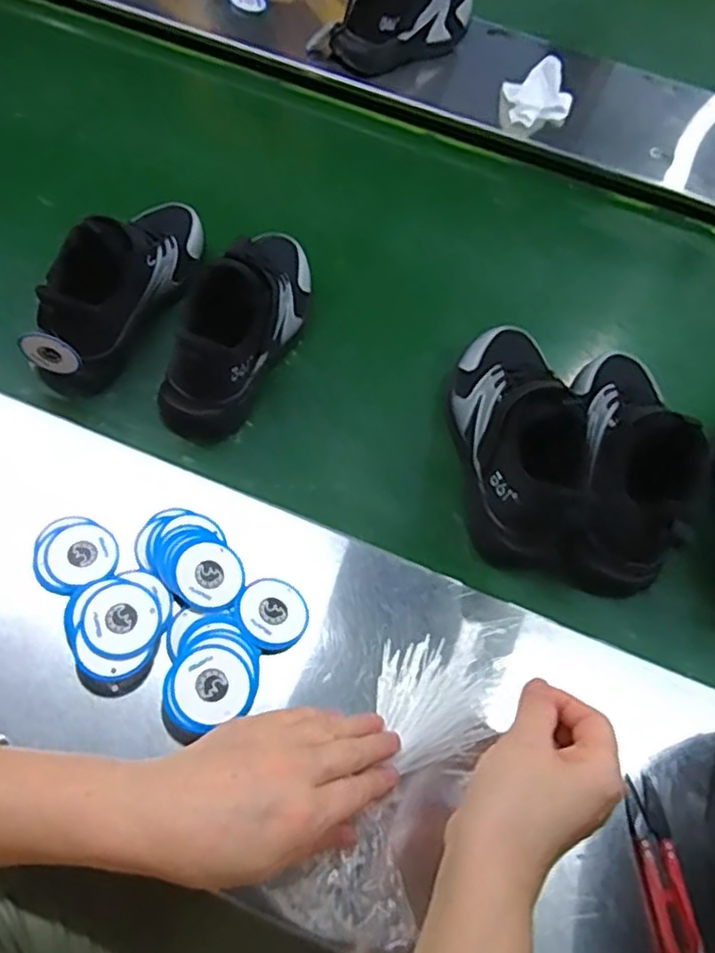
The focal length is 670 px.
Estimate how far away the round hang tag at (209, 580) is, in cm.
45.3
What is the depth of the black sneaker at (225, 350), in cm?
56.2
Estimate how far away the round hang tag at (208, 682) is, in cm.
40.8
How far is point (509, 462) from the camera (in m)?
0.486
